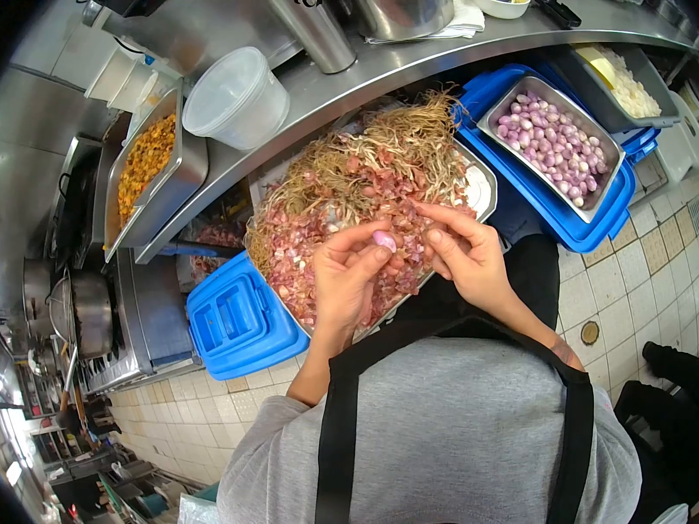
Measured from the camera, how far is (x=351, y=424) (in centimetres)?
19.2

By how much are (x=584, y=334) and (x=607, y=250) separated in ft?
1.268

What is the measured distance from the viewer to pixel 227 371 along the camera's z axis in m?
0.729

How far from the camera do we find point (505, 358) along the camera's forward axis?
8.41 inches

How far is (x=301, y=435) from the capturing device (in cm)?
19.4

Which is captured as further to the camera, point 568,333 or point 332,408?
point 568,333

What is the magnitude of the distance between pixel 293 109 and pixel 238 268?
0.478m

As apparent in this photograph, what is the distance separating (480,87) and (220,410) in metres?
2.064

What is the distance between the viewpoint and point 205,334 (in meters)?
0.750

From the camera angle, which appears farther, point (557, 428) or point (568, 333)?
point (568, 333)

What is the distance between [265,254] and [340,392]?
1.260ft

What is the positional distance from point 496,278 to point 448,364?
0.094 metres

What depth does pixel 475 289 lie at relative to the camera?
23.6 centimetres

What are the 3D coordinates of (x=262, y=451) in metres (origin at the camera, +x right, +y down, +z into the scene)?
(-0.081, 0.169, 0.189)

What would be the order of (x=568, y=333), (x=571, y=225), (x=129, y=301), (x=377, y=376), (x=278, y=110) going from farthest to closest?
(x=568, y=333) → (x=129, y=301) → (x=571, y=225) → (x=278, y=110) → (x=377, y=376)

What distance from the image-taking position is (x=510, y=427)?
158 mm

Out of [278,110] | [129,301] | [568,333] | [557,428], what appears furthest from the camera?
[568,333]

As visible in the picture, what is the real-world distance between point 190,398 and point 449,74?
244.1cm

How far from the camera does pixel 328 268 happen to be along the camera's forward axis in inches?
10.46

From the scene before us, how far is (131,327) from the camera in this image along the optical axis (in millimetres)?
604

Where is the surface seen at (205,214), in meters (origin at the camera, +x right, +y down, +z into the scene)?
(-0.810, -0.271, 1.345)

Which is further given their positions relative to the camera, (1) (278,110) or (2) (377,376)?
(1) (278,110)

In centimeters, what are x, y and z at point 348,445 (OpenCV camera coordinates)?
(-0.3, 14.2, 17.5)
